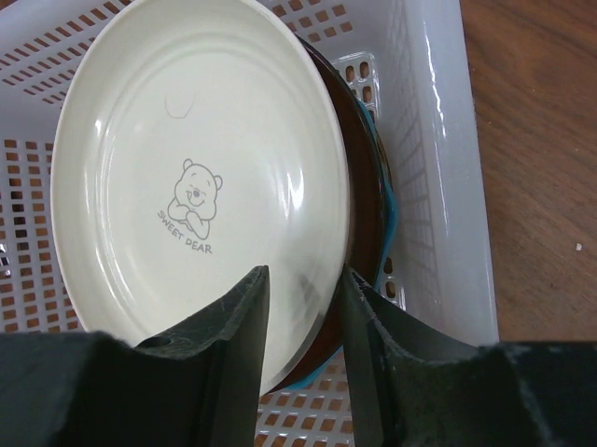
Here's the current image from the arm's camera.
Measured along the approach axis, the fingertips are short of the white plastic bin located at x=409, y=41 by 6 cm.
The off-center distance of the white plastic bin from the gripper centerline is 4 cm to the right.
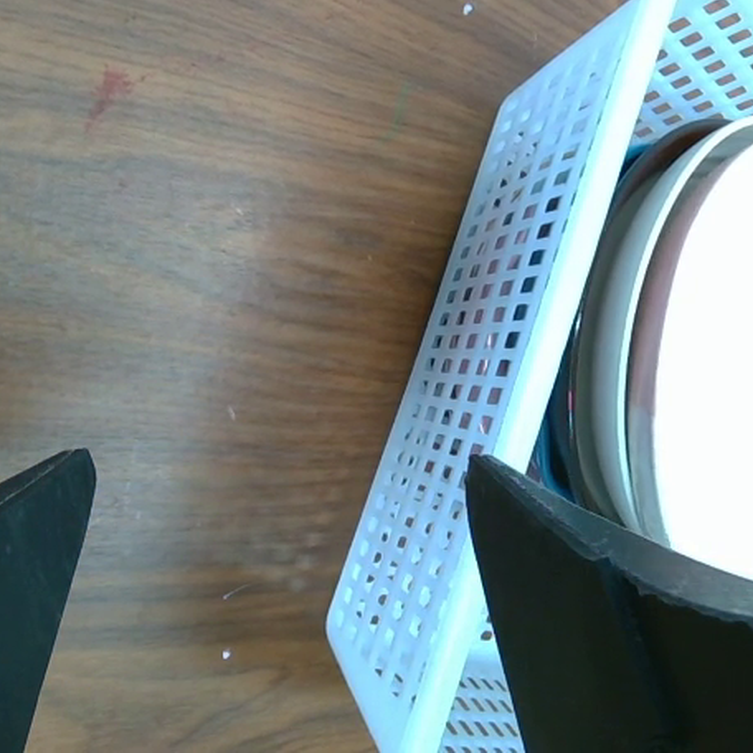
Measured along the approach axis, the fingertips are short of the white plastic bin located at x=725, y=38 by 19 cm.
The off-center distance of the white plastic bin from the gripper centerline is 18 cm to the right.
